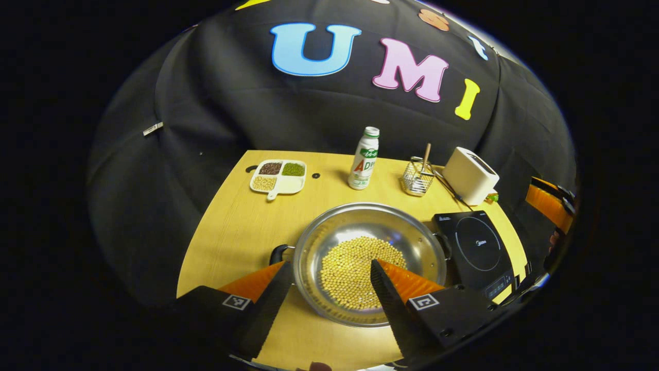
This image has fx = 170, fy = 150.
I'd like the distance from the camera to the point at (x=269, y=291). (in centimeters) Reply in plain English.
From the viewpoint of this photo, the point at (x=269, y=291) is 8.2 cm away.
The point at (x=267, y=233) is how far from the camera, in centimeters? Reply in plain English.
The range from the camera to the point at (x=267, y=233) is 33.4 cm.
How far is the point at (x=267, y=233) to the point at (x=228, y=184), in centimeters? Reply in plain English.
The segment joining the point at (x=267, y=233) and the point at (x=228, y=184) has a length of 24.1 cm.
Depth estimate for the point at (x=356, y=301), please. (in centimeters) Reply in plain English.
The camera sees the point at (x=356, y=301) at a depth of 22.6 cm.
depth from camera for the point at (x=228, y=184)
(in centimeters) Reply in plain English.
Along the camera's viewing axis, the point at (x=228, y=184) is 44.0 cm out.
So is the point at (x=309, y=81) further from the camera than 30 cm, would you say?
yep
